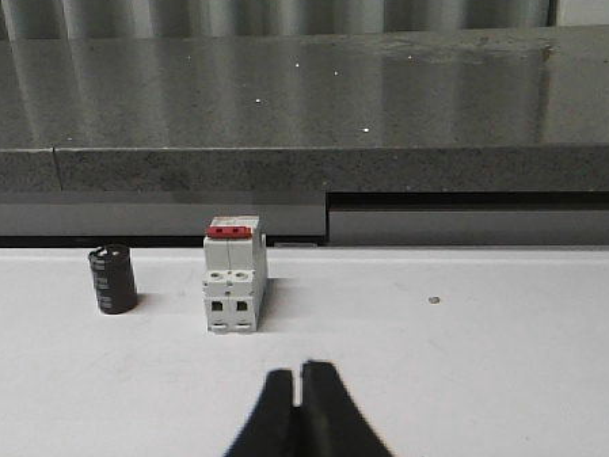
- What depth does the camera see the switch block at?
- Judging by eye, the switch block is 468 millimetres from the camera.
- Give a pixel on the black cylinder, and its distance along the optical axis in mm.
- (114, 278), 496 millimetres
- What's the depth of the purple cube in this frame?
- I don't see any purple cube in this image.
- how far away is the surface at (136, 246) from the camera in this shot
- The surface at (136, 246) is at a depth of 615 millimetres.
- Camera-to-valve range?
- I'd need a view that shows the valve, and this one doesn't.
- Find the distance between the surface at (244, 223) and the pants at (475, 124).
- No pants in view, so I can't say.
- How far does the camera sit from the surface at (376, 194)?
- The surface at (376, 194) lies at roughly 610 millimetres from the camera.
